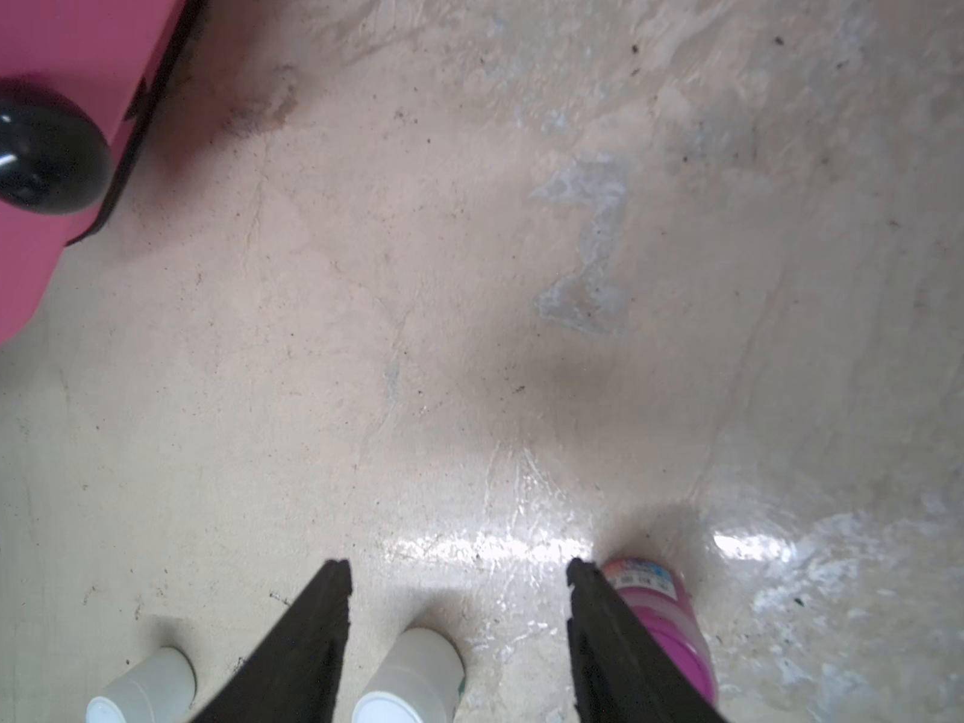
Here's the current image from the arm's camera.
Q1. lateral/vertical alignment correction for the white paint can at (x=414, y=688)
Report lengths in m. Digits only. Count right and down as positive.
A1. -0.016, 0.075

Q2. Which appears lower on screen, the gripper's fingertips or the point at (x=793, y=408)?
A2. the gripper's fingertips

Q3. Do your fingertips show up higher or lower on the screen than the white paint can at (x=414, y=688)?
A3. higher

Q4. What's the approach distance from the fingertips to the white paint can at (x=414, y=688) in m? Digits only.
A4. 0.018

